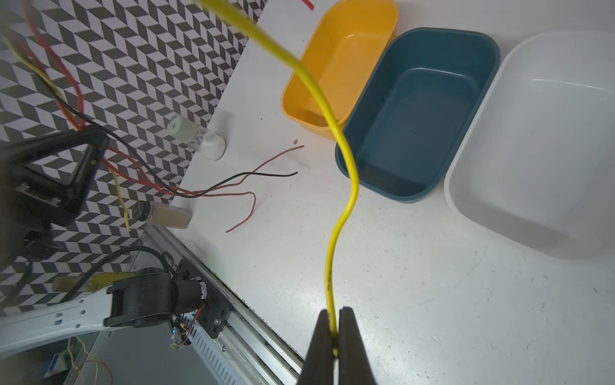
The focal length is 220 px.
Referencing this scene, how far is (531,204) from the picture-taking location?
27.9 centimetres

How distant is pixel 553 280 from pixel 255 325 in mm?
437

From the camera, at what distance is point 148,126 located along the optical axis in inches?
22.46

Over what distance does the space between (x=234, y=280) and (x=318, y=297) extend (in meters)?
0.193

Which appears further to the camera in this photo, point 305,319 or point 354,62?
point 354,62

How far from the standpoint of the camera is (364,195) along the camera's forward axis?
387 mm

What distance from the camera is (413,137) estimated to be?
1.237ft

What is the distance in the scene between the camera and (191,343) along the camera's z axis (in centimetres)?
44.4

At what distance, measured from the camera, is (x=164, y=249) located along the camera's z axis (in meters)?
0.563

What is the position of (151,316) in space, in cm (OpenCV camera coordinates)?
(-26.3, 17.5, 33.3)

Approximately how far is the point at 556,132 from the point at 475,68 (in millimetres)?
138

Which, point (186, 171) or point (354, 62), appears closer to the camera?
point (354, 62)

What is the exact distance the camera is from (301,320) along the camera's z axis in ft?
1.194

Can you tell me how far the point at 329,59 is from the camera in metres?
0.493

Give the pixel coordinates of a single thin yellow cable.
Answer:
(354,189)

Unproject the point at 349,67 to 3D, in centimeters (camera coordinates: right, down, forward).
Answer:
(6.7, -26.9, 48.4)

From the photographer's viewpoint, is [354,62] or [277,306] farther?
[354,62]

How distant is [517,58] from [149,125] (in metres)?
0.772

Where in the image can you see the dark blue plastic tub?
(399, 195)
